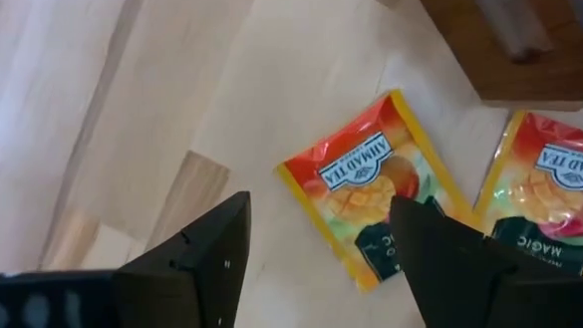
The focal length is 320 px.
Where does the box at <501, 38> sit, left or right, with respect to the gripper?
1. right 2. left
1.
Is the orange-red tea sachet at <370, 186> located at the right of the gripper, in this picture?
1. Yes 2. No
1.
